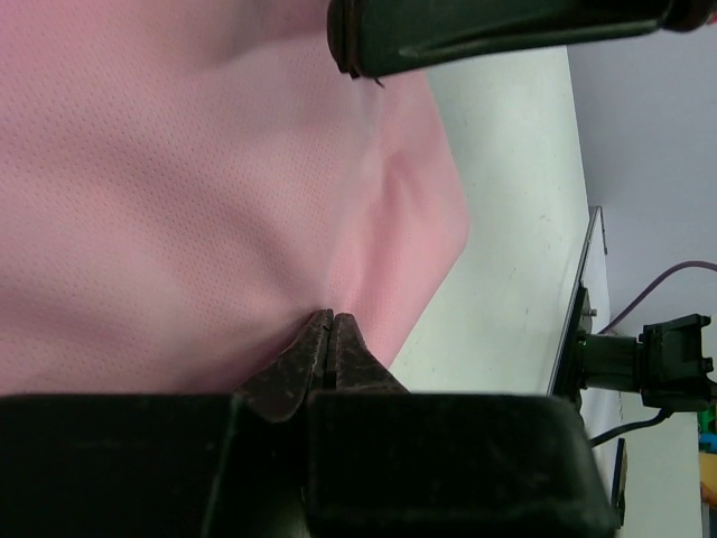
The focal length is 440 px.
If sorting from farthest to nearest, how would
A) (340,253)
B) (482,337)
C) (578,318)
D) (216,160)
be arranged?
(578,318)
(482,337)
(340,253)
(216,160)

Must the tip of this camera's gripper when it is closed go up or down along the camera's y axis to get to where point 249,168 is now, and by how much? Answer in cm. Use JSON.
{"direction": "up", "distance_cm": 4.5}

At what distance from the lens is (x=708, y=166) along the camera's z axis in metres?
0.591

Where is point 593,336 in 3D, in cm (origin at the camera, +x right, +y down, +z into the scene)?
(28.1, 7.3, 50.4)

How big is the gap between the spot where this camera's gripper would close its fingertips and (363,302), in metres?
0.023

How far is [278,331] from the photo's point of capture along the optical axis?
134 millimetres

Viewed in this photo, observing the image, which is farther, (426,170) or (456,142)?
(456,142)

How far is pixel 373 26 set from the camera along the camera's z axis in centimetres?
7.7

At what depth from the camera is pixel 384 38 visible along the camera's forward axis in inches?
3.11

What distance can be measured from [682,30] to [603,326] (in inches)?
28.79

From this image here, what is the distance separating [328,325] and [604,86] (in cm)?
62.6

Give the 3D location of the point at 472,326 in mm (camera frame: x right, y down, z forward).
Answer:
(77, 34, 276)

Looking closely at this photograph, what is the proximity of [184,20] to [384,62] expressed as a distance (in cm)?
5.5

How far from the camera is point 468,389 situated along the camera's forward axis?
0.888 feet

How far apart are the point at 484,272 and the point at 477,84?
0.125 meters

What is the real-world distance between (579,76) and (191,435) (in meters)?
0.696

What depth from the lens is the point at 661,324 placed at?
45.6 cm

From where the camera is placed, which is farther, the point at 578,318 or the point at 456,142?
the point at 578,318

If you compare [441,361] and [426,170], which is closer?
[426,170]

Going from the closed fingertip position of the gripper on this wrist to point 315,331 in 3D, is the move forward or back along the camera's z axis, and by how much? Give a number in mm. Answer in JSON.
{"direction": "back", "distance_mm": 27}

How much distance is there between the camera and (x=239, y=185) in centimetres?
11.7

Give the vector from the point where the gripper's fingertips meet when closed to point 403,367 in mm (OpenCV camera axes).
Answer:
(31, 27, 58)

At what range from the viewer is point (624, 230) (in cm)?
69.9

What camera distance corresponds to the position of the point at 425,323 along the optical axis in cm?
22.5

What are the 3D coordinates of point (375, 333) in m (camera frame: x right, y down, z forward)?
(0.010, 0.023, 0.171)

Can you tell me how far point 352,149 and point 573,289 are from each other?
1.546 feet

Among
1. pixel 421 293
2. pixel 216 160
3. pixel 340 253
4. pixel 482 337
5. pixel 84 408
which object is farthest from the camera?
pixel 482 337
